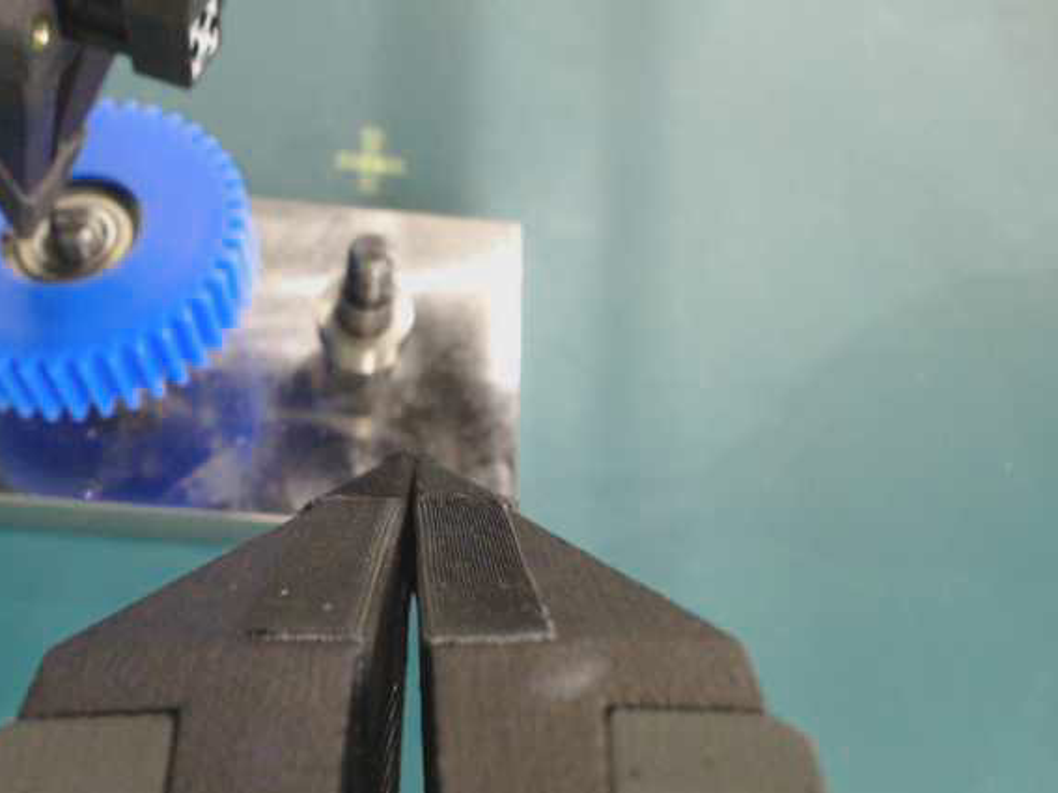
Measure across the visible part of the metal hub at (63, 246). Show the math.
True size: about 3.2 cm
Edges: (27, 275), (129, 197)
Size in pixels = sqrt((129 - 27)^2 + (275 - 197)^2) = 128 px
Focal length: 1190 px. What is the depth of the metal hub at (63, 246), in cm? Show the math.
Distance = focal length * true size / size in pixels = 1190 * 3.2 / 128 = 29.8 cm
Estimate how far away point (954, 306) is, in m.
0.38
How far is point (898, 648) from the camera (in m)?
0.33
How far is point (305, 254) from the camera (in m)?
0.34
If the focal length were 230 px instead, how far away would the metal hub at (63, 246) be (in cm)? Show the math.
Distance = focal length * true size / size in pixels = 230 * 3.2 / 128 = 5.8 cm
